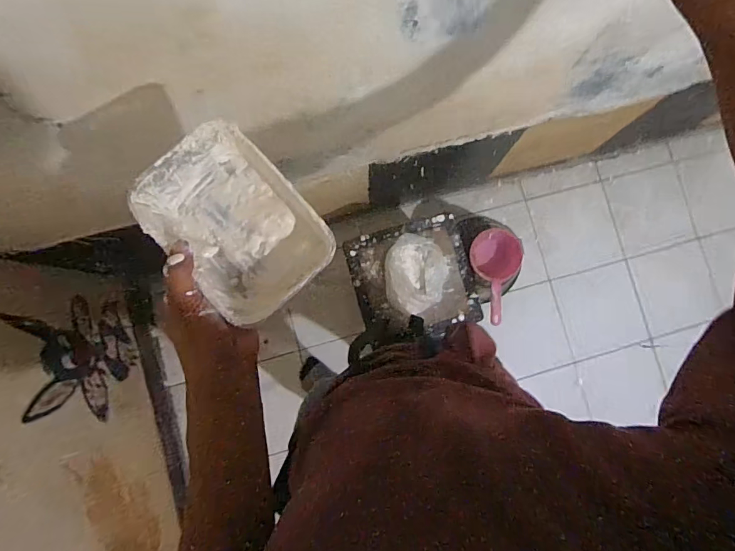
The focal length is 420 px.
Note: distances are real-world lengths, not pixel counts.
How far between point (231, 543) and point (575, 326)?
125.4 centimetres

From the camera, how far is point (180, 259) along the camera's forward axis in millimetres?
375

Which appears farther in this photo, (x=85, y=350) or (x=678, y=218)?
(x=678, y=218)

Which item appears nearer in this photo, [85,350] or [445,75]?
[445,75]

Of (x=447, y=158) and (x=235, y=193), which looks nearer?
(x=235, y=193)

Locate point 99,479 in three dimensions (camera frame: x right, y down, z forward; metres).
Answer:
(-0.586, 0.452, 1.017)

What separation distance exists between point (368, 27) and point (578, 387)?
4.081 feet

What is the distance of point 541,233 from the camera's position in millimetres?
1442

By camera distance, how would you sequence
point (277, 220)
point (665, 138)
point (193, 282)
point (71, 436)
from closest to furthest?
point (193, 282) → point (277, 220) → point (71, 436) → point (665, 138)

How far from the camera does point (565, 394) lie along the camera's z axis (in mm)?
1331

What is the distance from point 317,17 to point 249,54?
9.9cm

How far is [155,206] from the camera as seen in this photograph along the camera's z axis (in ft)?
1.390

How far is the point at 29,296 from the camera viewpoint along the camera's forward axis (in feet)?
3.063

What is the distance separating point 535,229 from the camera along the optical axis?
1.440 metres

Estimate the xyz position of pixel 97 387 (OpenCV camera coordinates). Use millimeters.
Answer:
(-641, 269, 1105)

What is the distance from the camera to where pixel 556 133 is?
1364 millimetres

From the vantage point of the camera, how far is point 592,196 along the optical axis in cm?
144.4

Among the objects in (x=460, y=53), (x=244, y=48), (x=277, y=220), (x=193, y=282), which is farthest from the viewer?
(x=460, y=53)

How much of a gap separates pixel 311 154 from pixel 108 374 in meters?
0.777

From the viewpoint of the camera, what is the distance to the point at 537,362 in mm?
1397

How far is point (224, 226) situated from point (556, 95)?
79.1cm

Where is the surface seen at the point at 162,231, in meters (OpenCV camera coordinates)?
(-0.178, -0.039, 0.400)

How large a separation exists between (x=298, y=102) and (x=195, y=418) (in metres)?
0.469
